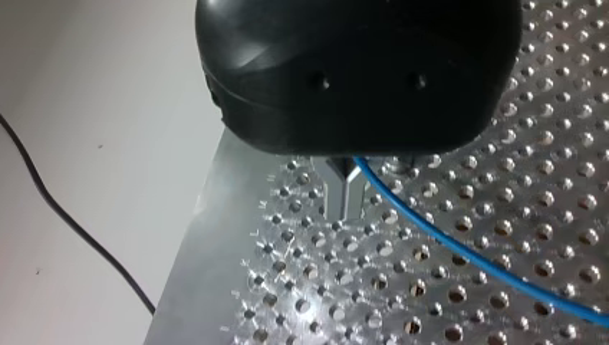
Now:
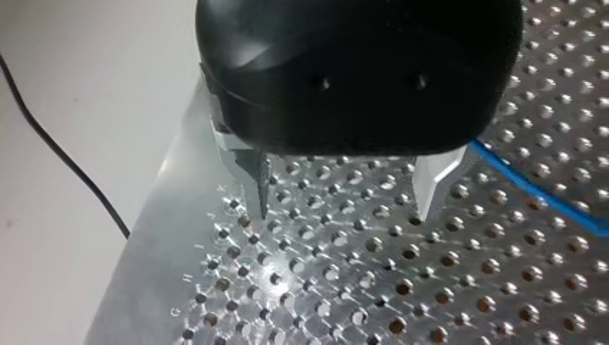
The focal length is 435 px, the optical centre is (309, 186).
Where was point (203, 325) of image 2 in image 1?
out of view
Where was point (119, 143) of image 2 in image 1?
[150, 168]
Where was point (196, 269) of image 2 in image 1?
[232, 321]
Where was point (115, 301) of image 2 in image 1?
out of view
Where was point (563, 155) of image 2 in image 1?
out of view
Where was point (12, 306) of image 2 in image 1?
out of view
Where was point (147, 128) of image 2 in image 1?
[175, 153]
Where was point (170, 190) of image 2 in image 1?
[202, 235]
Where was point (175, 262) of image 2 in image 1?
[212, 311]
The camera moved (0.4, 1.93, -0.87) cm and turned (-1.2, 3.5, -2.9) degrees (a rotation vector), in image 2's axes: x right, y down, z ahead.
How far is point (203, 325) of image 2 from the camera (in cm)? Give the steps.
Match in image 1: out of view, so can't triangulate
Depth ≈ 24.6 cm
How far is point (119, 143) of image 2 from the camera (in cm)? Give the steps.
Match in image 1: (150, 168)
Lens distortion: small
Without the rotation = (150, 168) rotated by (1.2, -3.5, 2.9) degrees = (120, 149)
Disparity in y = 149 - 143 = 6 px, too small to triangulate
Depth ≈ 119.5 cm
